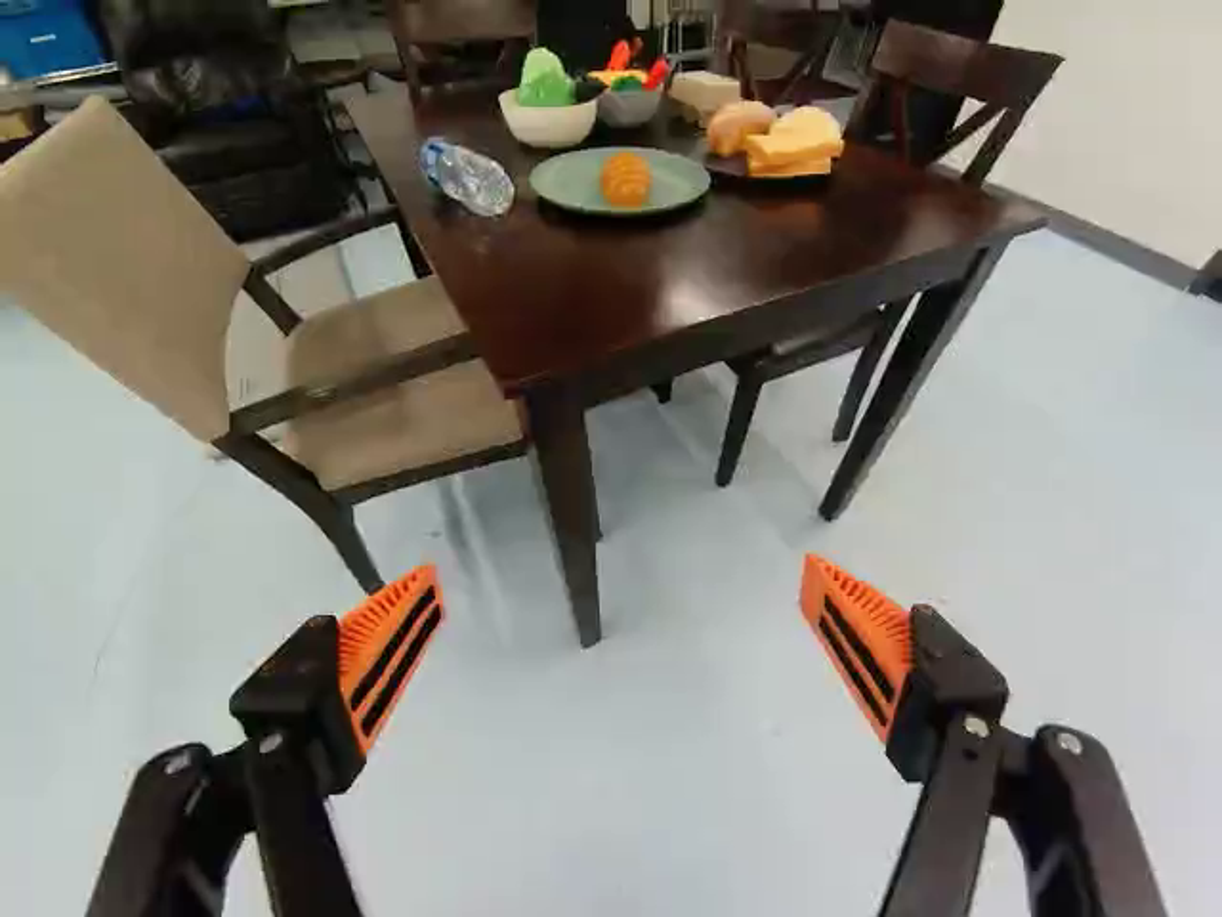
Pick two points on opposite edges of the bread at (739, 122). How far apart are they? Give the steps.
Actual span ≈ 10.7 cm
Endpoints: (709, 144), (764, 105)
Apparent span = sqrt((764 - 709)^2 + (144 - 105)^2) = 67 px
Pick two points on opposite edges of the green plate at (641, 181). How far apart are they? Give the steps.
Actual span ≈ 25.0 cm
Endpoints: (529, 181), (709, 181)
Apparent span = 709 - 529 = 180 px
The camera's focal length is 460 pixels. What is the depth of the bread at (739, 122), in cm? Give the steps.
Depth = focal length * actual span / apparent span = 460 * 10.7 / 67 = 73.5 cm
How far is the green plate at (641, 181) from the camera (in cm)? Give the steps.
Depth = focal length * actual span / apparent span = 460 * 25.0 / 180 = 63.9 cm
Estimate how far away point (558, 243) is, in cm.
54.5
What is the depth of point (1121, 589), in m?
1.010
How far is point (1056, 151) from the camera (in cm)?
223.3
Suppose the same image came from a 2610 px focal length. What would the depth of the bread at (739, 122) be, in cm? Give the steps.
Depth = focal length * actual span / apparent span = 2610 * 10.7 / 67 = 416.8 cm
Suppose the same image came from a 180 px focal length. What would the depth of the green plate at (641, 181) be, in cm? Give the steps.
Depth = focal length * actual span / apparent span = 180 * 25.0 / 180 = 25.0 cm
